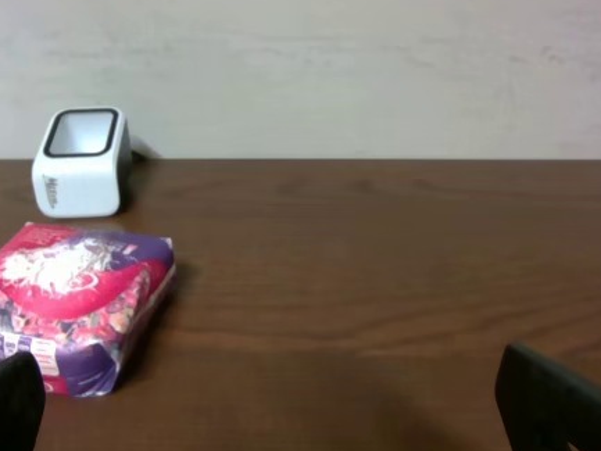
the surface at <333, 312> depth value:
0.350 m.
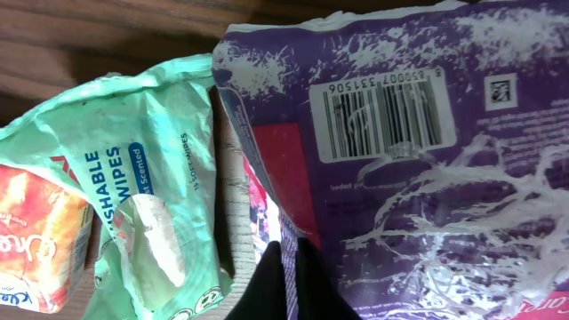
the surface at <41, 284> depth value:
0.123 m.
